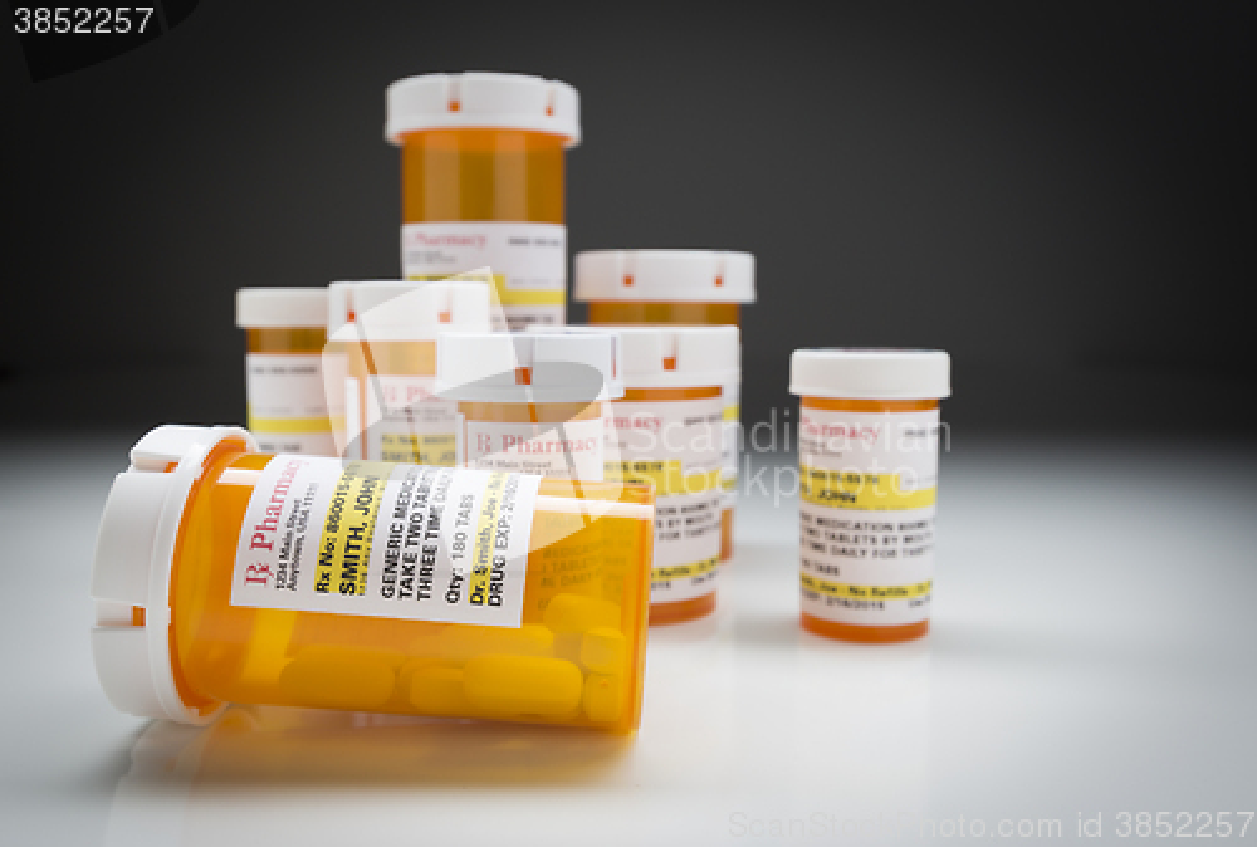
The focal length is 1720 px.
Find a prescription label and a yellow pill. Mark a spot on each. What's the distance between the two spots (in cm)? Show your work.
Prescription label: at (385, 541), depth ≈ 28.8 cm
Yellow pill: at (338, 677), depth ≈ 29.1 cm
Offset in the image plane ≈ 2.5 cm
Depth offset = 29.1 − 28.8 = 0.3 cm
Total distance = √(offset in the image plane² + depth offset²) = √(2.5² + 0.3²) = 2.5 cm
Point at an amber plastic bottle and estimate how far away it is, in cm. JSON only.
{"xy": [868, 488], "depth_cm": 34.8}
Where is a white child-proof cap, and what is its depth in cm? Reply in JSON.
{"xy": [147, 571], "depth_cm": 27.9}
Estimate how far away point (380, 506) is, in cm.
29.2
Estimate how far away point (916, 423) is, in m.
0.350
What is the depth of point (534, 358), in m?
0.327
